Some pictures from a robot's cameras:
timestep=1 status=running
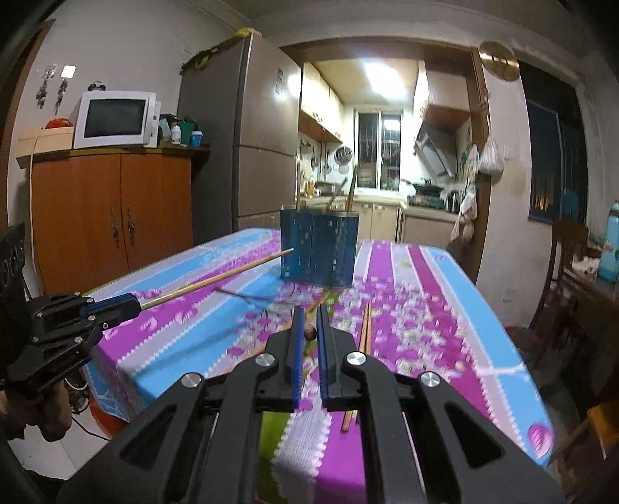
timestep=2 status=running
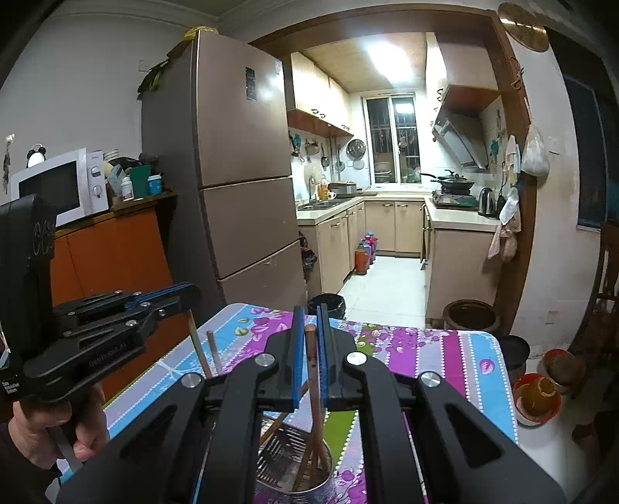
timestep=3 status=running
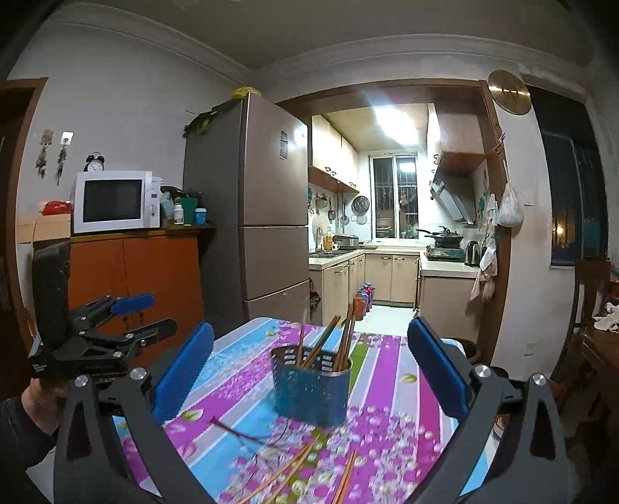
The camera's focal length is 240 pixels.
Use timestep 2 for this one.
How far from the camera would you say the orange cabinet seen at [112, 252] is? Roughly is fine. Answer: 0.65 m
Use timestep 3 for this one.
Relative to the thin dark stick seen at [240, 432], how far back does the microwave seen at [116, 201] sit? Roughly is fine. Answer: 0.34 m
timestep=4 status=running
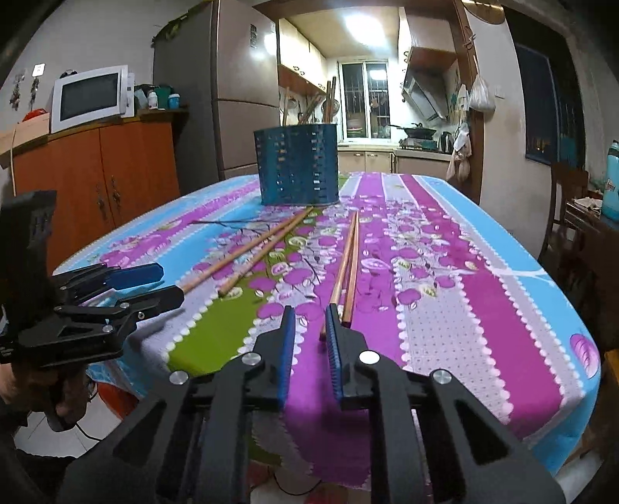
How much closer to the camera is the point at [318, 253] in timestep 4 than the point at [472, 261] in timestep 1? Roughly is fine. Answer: 1.15 m
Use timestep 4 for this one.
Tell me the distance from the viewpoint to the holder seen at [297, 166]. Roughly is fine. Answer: 0.37 m
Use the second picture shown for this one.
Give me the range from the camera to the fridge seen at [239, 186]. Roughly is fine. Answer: 0.88 m
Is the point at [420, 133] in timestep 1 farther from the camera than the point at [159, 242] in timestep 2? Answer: yes
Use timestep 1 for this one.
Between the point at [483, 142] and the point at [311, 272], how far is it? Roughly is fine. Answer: 1.52 m
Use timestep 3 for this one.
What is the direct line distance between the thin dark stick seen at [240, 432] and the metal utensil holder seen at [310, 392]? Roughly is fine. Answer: 0.16 m
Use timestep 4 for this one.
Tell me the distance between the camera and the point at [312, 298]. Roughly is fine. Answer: 0.17 m
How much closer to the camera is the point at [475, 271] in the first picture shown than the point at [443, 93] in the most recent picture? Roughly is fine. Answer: 0.27 m
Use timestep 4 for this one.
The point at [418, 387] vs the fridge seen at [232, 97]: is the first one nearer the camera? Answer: yes
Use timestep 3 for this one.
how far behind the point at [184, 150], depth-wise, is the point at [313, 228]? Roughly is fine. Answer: 1.70 m
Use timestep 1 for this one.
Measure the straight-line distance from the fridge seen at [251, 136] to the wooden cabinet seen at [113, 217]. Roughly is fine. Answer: 0.75 m
